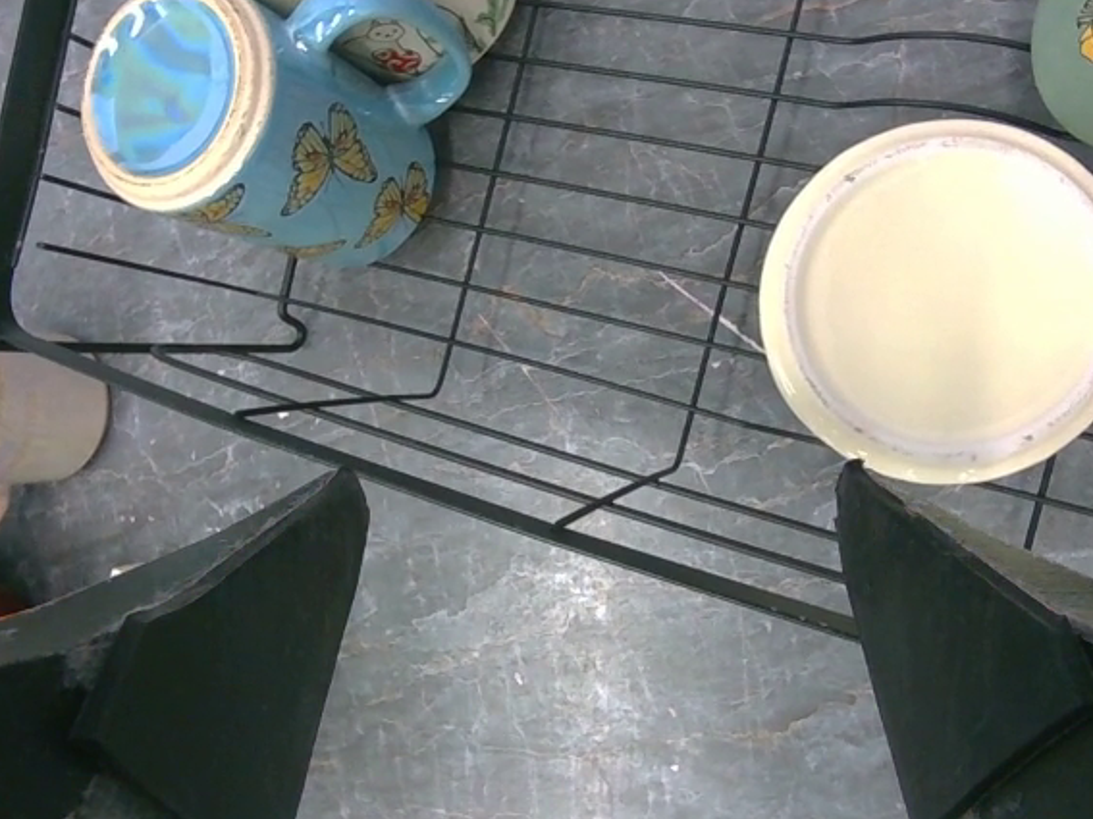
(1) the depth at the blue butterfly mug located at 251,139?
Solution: 0.278 m
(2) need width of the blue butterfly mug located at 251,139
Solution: 0.085 m
